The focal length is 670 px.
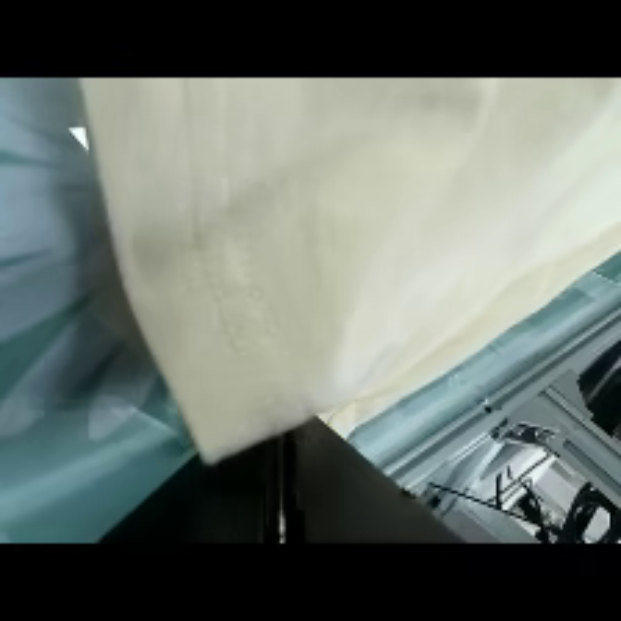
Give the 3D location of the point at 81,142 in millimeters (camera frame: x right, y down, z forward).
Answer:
(-28, -24, 90)

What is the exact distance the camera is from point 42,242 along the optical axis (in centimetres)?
9.6

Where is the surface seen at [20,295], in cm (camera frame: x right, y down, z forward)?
(-4.0, -0.4, 10.0)

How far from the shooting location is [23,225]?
9.3 cm

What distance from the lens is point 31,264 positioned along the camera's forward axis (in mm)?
98

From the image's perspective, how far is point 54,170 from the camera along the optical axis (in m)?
0.090

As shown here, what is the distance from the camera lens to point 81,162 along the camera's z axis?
3.60 inches

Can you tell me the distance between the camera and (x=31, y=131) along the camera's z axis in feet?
0.277

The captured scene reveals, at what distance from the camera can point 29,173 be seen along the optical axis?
88mm

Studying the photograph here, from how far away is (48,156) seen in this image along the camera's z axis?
88 mm

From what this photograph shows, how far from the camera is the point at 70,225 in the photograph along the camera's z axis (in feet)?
0.319

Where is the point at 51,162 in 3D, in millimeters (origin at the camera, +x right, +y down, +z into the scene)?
(-32, -21, 89)
